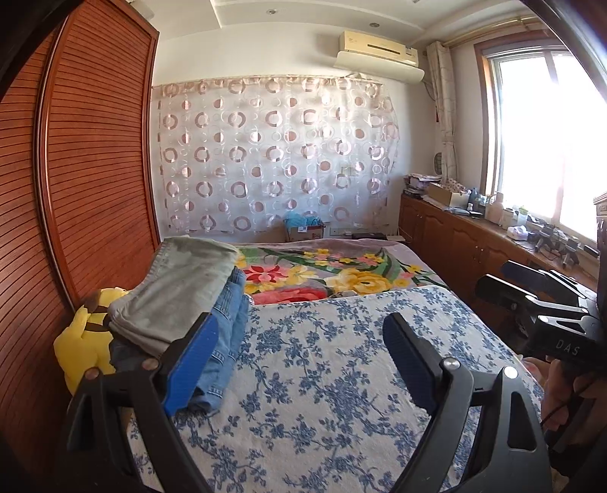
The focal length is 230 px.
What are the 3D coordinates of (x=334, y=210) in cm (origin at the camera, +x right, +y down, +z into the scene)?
(31.1, -39.1, 218.2)

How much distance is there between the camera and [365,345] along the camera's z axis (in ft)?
1.257

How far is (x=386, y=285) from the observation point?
1077 millimetres

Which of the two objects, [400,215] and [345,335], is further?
[400,215]

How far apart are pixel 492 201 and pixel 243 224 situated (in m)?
2.178

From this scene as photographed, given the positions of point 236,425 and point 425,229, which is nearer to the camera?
point 236,425

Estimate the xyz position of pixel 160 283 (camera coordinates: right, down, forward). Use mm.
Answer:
(-206, 46, 293)

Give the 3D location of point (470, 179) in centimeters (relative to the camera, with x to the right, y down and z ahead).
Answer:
(153.2, -65.2, 163.3)

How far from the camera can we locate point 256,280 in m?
1.114

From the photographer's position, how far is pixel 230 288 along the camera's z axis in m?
0.377

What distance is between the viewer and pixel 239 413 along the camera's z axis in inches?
10.03

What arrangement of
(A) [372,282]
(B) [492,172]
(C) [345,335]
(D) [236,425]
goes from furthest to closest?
(B) [492,172] > (A) [372,282] > (C) [345,335] > (D) [236,425]

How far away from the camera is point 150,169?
1.000 m

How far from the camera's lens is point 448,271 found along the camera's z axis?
1.588 meters

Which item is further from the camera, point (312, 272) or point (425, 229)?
point (425, 229)

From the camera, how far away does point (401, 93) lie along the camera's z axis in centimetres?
179.8

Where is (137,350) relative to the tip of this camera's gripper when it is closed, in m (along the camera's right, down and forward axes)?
(-0.197, 0.084, 0.080)

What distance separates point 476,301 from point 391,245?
0.764 meters

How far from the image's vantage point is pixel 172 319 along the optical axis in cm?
24.1

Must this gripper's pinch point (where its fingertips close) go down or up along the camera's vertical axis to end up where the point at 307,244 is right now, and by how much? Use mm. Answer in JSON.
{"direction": "up", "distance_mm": 82}

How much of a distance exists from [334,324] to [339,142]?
189.8cm

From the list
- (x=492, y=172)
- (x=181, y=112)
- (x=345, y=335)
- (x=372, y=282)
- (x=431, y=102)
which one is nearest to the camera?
(x=345, y=335)

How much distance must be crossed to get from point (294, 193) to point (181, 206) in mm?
1087

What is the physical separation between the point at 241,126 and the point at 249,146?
204 millimetres

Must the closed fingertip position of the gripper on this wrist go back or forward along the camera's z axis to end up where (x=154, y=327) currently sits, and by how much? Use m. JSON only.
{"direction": "forward", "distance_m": 0.092}

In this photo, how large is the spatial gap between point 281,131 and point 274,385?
1988 millimetres

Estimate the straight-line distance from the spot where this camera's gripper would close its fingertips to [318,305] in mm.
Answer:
378
